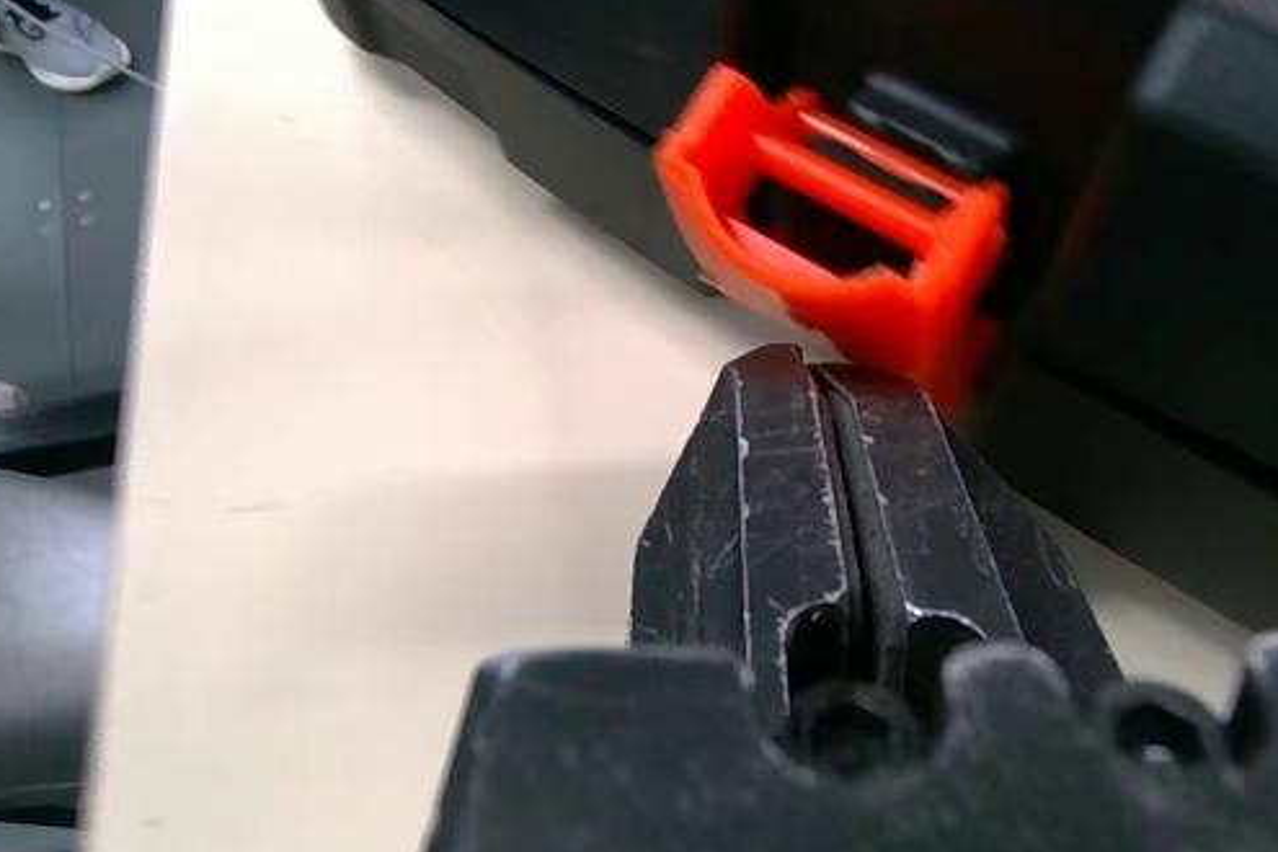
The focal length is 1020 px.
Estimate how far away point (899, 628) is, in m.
0.061
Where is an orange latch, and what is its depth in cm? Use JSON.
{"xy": [907, 321], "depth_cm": 8.4}
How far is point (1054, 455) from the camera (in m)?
0.107
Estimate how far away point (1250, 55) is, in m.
0.079
